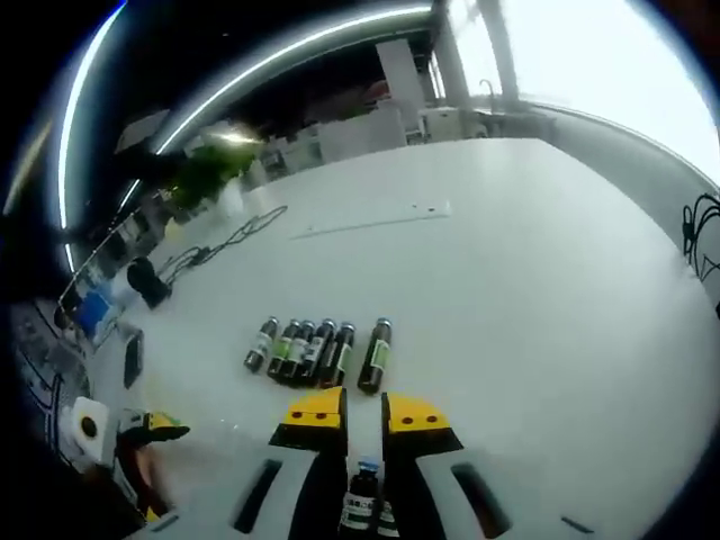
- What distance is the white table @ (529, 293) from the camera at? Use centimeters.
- 20.1 centimeters
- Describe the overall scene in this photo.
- A gripper with yellow and black jaws reaches over a white table where several small dark bottles lie near each other. Cables and assorted items sit toward the left side of the table. Bright light comes in at the upper right, and strip lights glow against a dark ceiling.
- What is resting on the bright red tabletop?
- The tabletop is white, not red; small dark bottles rest on it.
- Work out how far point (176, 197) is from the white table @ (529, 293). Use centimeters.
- 97.3 centimeters
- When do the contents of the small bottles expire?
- The photo can't tell us that.
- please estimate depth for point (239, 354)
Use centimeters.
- 24.3 centimeters
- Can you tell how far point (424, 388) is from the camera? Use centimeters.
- 16.7 centimeters
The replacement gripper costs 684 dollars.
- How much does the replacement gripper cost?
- 684 dollars
